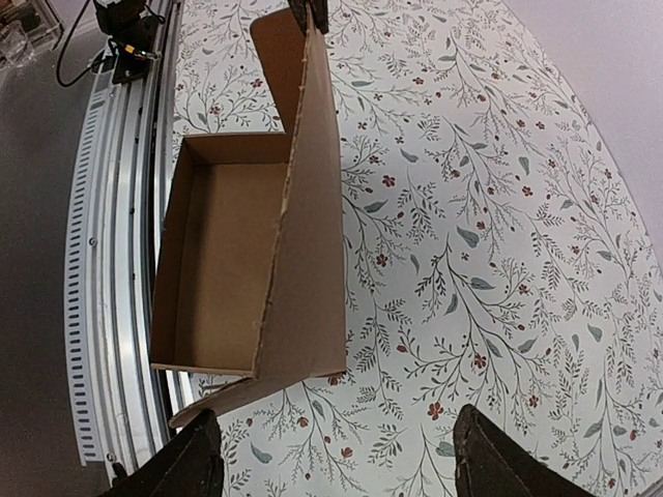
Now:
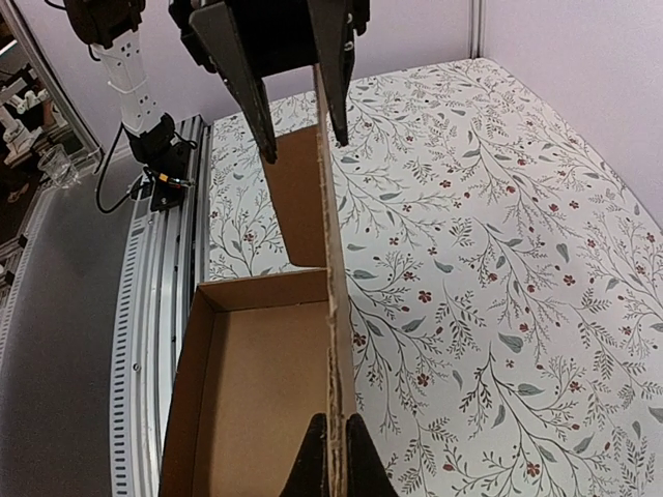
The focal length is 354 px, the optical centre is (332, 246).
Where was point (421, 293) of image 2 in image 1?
[385, 177]
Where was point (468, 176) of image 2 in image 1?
[442, 78]
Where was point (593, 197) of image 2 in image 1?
[559, 123]
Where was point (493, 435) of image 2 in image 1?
[445, 322]
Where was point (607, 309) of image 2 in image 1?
[560, 225]
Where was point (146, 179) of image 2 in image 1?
[109, 53]
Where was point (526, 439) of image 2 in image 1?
[476, 331]
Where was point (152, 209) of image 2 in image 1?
[114, 82]
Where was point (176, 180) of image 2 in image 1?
[142, 53]
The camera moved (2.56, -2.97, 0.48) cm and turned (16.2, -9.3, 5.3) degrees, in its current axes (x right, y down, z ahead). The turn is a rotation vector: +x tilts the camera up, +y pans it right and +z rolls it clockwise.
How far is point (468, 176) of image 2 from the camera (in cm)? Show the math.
Same point in image 1: (442, 78)
Lens distortion: too large to triangulate
Depth ≈ 52.6 cm
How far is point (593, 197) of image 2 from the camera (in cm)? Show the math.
Same point in image 1: (559, 123)
Lens distortion: too large to triangulate
Depth ≈ 46.0 cm
